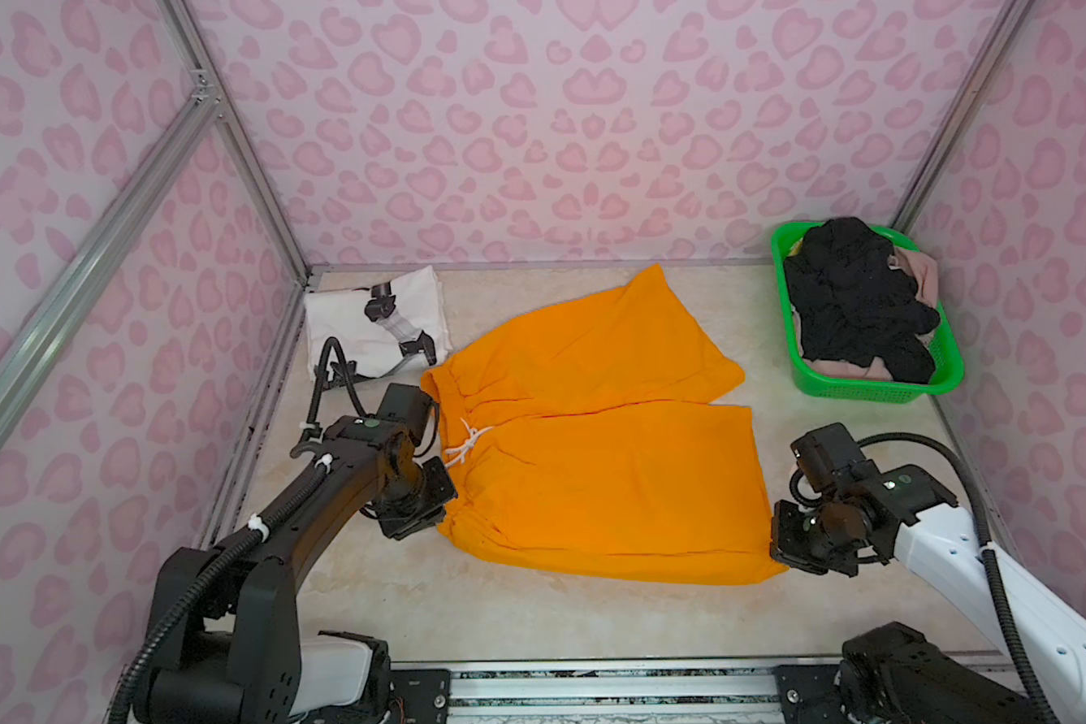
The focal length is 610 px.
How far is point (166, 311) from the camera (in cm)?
88.1
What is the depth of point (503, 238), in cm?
122.2
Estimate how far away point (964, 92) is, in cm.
97.0
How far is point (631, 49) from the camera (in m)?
0.94
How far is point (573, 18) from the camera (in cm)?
90.7
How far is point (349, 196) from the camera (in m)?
1.14
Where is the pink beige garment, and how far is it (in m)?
(924, 270), 1.055 m
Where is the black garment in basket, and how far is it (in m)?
(854, 307), 1.020 m
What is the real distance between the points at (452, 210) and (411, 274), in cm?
14.5
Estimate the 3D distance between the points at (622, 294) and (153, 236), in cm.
75.6
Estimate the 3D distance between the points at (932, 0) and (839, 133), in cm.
22.9
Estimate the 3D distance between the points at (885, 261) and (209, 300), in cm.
113.6
